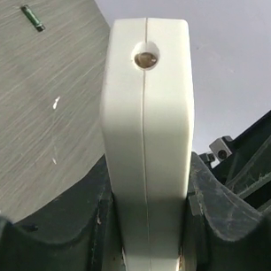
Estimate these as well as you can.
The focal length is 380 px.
<question>I want to know how far the surface at [154, 234] is from the camera. I need it in centimeters.</question>
<answer>11.7 centimetres</answer>
<question>Depth-wise, which is further back, the surface at [174, 142] or the loose battery at [33, 18]?</question>
<answer>the loose battery at [33, 18]</answer>
<question>What's the distance to the surface at [250, 172] from the camera position (centimeters)?</question>
<answer>17.6 centimetres</answer>
